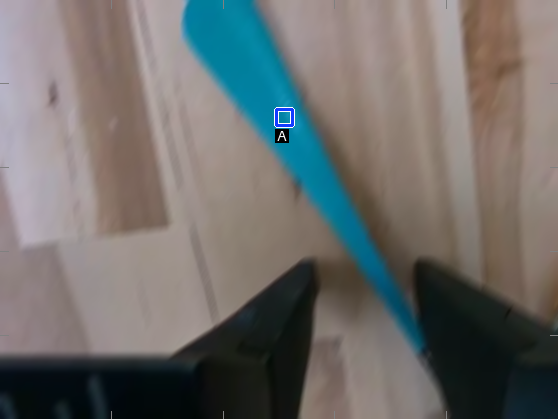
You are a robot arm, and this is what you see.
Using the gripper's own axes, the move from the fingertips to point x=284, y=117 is 2.3 cm left, 4.5 cm up and 0.4 cm forward.
